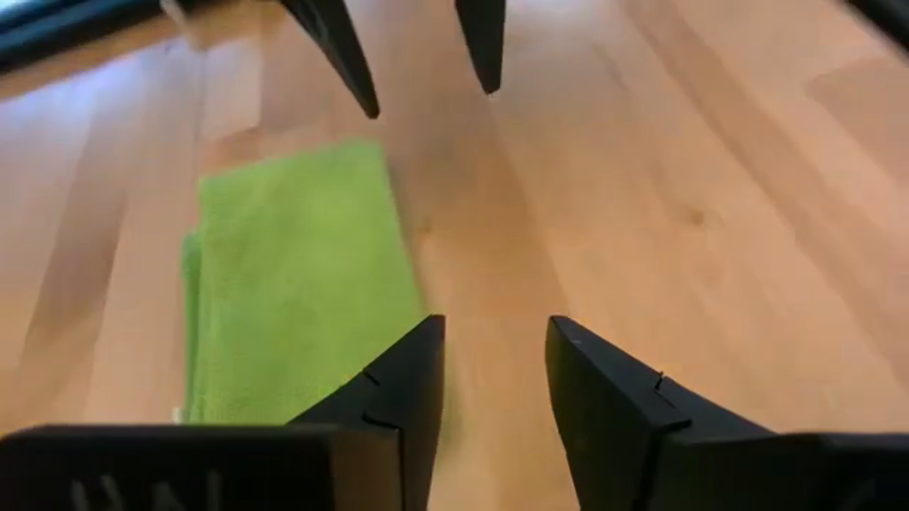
Question: How far is the green towel at (284, 284) from the end of the gripper fingers in millimeters? Just the number.
Answer: 133

